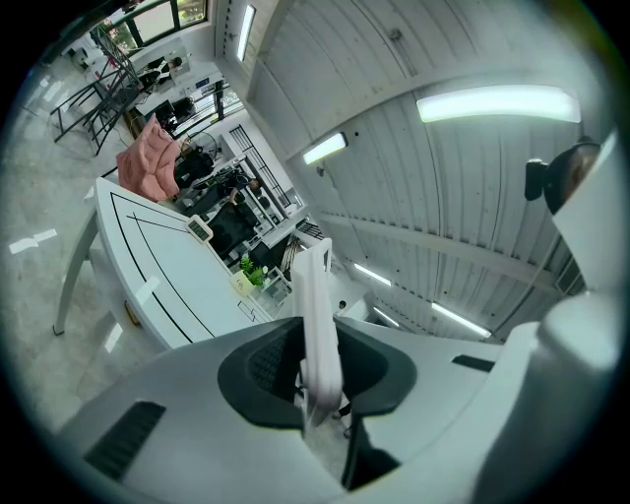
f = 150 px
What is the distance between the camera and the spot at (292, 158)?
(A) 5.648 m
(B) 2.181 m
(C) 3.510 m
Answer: C
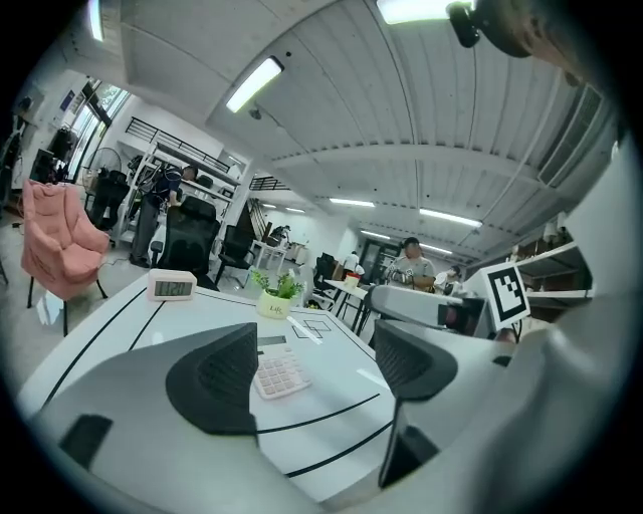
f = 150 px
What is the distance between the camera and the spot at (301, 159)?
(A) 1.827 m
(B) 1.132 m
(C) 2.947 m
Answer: C
